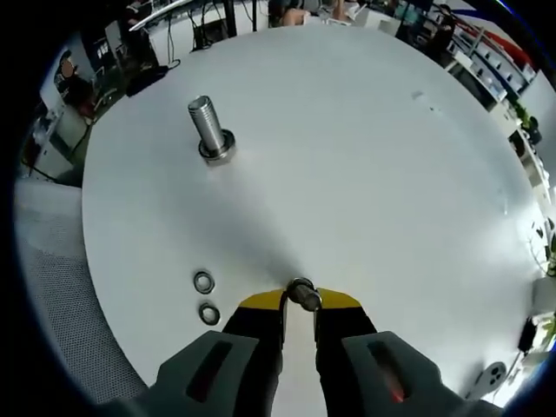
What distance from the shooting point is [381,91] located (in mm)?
226

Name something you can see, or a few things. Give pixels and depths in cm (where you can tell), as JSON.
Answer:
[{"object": "stud", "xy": [209, 127], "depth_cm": 12.3}, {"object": "white desk", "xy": [373, 157], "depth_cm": 17.5}, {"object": "washer", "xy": [301, 293]}]

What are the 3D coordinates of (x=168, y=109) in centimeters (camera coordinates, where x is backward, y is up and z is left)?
(-19.4, 14.7, 17.9)

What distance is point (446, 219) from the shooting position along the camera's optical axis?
0.16 meters

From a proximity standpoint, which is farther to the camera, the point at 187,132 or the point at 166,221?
the point at 187,132

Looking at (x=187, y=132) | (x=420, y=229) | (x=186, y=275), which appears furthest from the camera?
(x=187, y=132)

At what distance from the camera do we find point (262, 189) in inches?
6.12

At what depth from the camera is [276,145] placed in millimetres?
172

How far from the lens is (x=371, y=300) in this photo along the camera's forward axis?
12.8 cm

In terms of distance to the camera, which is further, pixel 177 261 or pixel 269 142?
pixel 269 142

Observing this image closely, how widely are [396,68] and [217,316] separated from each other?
0.55 m

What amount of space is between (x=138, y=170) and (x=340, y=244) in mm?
234

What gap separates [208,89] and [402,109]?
0.30m

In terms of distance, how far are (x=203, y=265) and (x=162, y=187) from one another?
0.09 meters

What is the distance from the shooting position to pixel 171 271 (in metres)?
0.13

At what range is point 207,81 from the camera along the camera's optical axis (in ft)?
0.71

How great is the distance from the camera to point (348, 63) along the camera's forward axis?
25.5 centimetres

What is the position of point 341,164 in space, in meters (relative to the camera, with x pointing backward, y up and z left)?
(-0.169, 0.043, -0.049)
